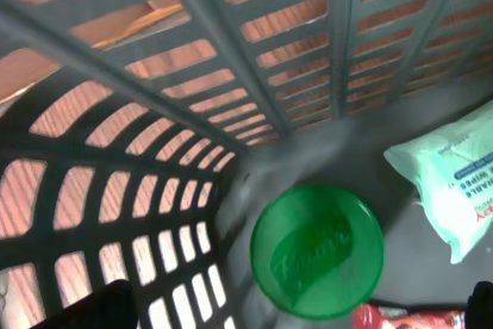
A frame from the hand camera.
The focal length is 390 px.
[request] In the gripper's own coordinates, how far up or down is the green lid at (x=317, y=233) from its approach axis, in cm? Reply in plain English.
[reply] For the arm to point straight at the green lid at (x=317, y=233), its up/down shift in the gripper's frame is 3.7 centimetres down.
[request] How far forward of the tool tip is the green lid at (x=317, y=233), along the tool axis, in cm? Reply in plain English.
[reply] To be level with the green lid at (x=317, y=233), the gripper must still advance 8.0 centimetres.
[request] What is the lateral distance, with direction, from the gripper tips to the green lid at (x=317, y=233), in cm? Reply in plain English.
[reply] For the fingers to line up with the green lid at (x=317, y=233), the hand should shift 1.0 centimetres right.
